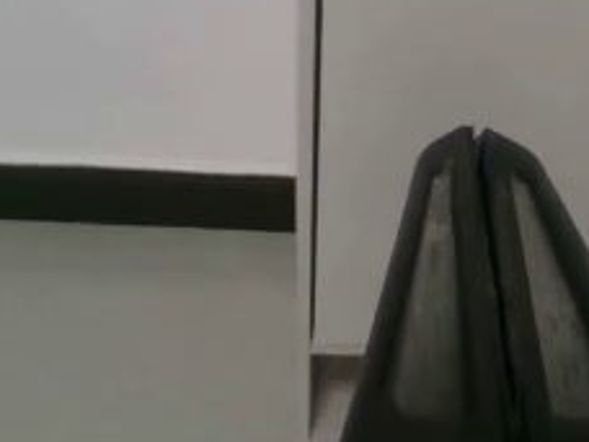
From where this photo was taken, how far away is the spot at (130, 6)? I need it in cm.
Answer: approx. 73.3 centimetres
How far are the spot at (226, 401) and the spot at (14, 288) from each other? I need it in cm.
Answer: approx. 24.1 centimetres
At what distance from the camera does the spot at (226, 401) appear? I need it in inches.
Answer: approx. 29.4 inches
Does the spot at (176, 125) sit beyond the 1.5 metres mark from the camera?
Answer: no
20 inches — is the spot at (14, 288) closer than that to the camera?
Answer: no
